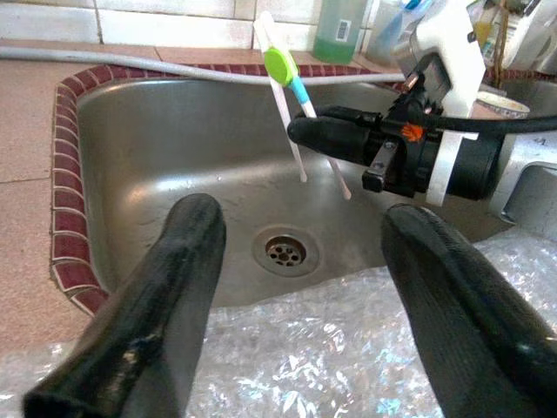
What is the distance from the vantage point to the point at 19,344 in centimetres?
13.6

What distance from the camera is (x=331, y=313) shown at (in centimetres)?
12.7

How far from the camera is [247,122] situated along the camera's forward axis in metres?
0.458

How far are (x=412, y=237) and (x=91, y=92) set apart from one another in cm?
34.1

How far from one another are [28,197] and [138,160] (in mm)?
211

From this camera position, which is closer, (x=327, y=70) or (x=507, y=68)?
(x=327, y=70)

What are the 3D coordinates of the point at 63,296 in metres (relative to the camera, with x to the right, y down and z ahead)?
(-0.098, 0.040, 0.156)

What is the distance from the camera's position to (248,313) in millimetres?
121

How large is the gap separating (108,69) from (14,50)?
78 mm

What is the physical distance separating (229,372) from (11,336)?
3.78 inches

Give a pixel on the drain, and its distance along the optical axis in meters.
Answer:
[285, 252], 0.433 meters

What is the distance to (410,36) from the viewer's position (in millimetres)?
195

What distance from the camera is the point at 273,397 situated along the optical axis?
105mm

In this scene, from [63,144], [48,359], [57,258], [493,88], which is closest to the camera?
[48,359]

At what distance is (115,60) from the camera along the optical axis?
35.5cm

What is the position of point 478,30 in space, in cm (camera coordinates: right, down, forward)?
(35.8, -32.5, 63.6)

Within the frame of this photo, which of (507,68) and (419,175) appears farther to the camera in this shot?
(507,68)

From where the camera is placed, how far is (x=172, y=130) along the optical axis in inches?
16.30
